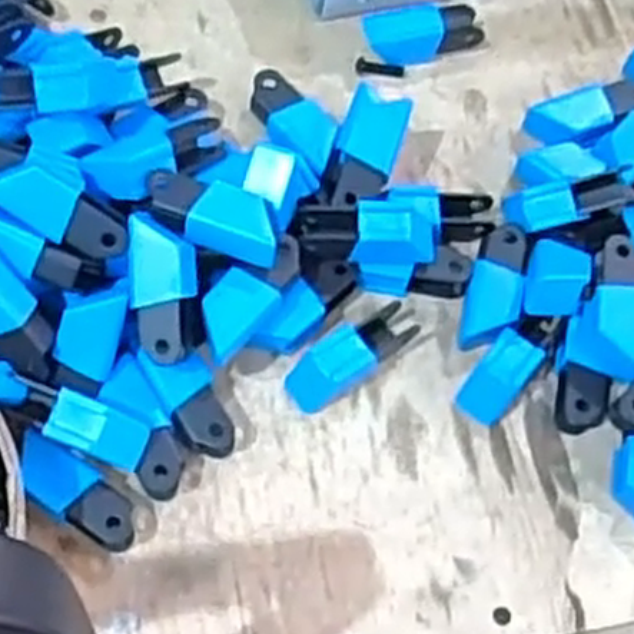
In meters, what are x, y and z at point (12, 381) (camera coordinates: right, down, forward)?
(-0.177, 0.037, 0.628)

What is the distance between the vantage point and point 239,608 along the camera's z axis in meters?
0.619

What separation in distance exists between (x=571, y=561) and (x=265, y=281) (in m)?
0.246

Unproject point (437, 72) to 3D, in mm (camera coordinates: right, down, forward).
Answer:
(87, -179, 808)

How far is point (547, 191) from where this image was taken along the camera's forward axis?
0.717 meters

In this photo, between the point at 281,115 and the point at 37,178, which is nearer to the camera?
the point at 37,178

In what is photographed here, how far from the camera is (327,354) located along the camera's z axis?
66.4 cm

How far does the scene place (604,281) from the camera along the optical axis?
2.278ft

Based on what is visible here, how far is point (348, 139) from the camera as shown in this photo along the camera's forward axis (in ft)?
2.339

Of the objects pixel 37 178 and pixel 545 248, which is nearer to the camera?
pixel 37 178

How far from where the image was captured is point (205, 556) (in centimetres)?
62.9

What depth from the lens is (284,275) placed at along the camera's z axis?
656 mm

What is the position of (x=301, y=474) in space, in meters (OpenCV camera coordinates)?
(-0.010, 0.095, 0.659)

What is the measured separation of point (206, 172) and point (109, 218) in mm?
72

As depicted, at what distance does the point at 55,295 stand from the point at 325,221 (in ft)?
0.574

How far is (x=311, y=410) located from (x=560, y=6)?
397 mm

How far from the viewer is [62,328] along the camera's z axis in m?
0.628

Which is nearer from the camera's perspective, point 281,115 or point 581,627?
point 581,627

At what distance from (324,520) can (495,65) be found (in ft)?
1.219

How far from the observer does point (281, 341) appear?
2.212 ft

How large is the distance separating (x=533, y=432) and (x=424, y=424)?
6.8 cm
